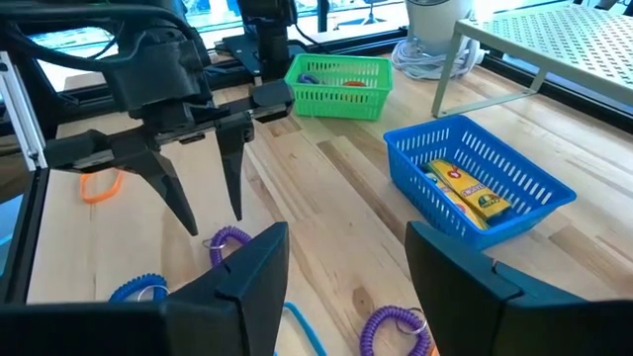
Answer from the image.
Query: From the camera, how far is the surface at (164, 26)?
[A] 20 cm
[B] 14 cm
Result: [A]
Query: Is the surface at (134, 299) more distant from the camera than 10 cm?
[A] No
[B] Yes
Result: [B]
Query: From the camera, how far is the surface at (470, 185)?
[A] 17 cm
[B] 34 cm
[C] 24 cm
Result: [B]
Query: which of the surface at (525, 48) and the surface at (396, 307) does the camera see from farther away
[A] the surface at (396, 307)
[B] the surface at (525, 48)
Result: [B]
Query: How far from the surface at (470, 185) is the surface at (134, 299)?
[A] 34 cm
[B] 52 cm
Result: [A]
Query: Give the depth of the surface at (178, 79) relative to the camera.
[A] 10 cm
[B] 19 cm
[C] 5 cm
[D] 37 cm
Result: [B]
Query: How far is it from the surface at (396, 307) over to the surface at (178, 79)?
[A] 6 cm
[B] 9 cm
[C] 23 cm
[D] 14 cm
Result: [C]
Query: Work out how far the surface at (575, 218) is from the camera's viewpoint.
[A] 23 cm
[B] 33 cm
Result: [B]
